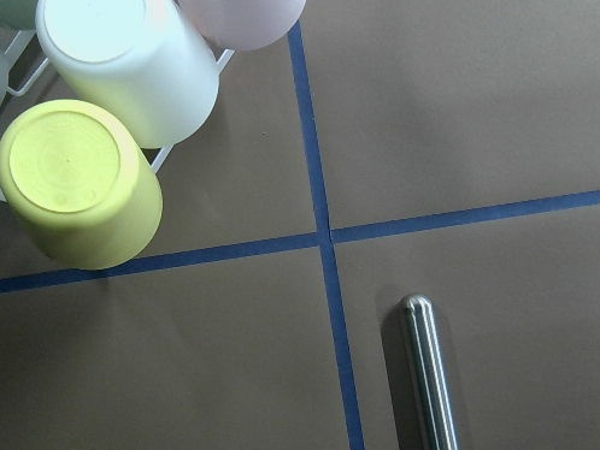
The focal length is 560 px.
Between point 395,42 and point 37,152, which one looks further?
point 395,42

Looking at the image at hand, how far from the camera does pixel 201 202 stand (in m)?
0.388

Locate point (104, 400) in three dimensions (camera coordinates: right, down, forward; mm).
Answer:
(-133, 119, 374)

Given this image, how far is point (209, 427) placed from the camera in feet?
1.226

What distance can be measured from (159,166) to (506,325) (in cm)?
26.2

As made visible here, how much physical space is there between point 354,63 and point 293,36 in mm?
47

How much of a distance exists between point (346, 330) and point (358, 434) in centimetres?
7.1

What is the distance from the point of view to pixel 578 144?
15.57 inches

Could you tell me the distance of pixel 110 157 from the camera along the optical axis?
0.236m

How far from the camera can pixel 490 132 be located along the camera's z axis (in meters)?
0.396

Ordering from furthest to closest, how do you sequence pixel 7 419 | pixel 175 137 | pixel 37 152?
pixel 7 419 → pixel 175 137 → pixel 37 152

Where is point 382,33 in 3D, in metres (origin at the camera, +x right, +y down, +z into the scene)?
(0.058, -0.135, 0.401)

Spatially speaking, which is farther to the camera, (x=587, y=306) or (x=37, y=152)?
(x=587, y=306)

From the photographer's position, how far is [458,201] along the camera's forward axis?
391 mm

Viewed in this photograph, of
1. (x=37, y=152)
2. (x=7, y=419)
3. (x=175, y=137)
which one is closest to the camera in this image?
(x=37, y=152)

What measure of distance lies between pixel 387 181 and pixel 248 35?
14.1 cm

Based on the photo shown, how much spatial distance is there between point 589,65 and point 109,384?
400 mm

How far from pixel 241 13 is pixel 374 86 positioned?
138 millimetres

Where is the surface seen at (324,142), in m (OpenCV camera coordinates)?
(0.017, -0.057, 0.393)

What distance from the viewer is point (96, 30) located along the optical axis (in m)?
0.238

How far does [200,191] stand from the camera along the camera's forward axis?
389mm

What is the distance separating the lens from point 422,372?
363 millimetres

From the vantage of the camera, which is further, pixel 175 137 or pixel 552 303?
pixel 552 303
